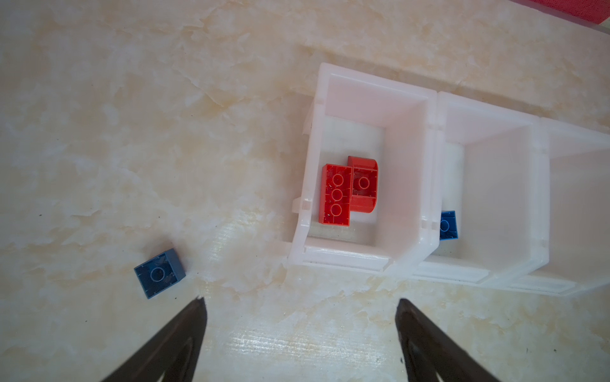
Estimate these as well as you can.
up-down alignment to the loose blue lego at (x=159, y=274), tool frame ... 80 mm down.
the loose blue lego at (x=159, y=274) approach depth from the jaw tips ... 95 mm.
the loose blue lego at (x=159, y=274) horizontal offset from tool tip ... 139 mm to the left.
